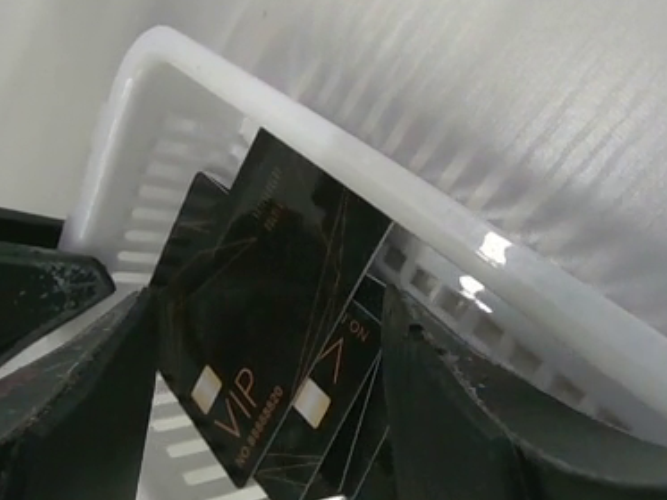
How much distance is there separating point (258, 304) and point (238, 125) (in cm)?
6.1

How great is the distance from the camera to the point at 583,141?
13.5 cm

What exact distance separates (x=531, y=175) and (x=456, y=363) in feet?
0.175

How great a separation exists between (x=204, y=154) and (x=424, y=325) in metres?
0.111

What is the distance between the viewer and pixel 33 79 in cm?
33.2

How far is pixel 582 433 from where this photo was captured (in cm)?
8.1

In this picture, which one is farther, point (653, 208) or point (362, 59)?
point (362, 59)

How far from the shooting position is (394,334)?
130 mm

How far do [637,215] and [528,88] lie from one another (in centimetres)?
3.4

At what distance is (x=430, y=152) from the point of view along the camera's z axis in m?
0.160

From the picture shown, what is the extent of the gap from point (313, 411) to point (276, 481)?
0.98 inches

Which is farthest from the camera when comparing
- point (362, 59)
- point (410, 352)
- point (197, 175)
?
point (197, 175)

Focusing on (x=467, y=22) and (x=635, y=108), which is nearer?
(x=635, y=108)

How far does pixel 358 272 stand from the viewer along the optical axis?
0.157 metres

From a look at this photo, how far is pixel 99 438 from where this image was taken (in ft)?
0.316

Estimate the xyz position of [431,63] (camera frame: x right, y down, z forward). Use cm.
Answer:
(2.2, -4.3, 16.1)

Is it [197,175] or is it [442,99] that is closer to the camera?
[442,99]

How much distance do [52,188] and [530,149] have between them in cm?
23.3

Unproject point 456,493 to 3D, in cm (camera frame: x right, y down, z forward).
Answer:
(1.5, 3.0, 8.8)

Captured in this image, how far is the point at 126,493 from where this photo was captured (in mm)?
115

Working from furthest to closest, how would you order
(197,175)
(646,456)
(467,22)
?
(197,175), (467,22), (646,456)

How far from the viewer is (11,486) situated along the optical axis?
0.212ft

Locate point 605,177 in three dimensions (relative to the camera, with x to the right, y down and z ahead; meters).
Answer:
(0.050, -0.013, 0.131)
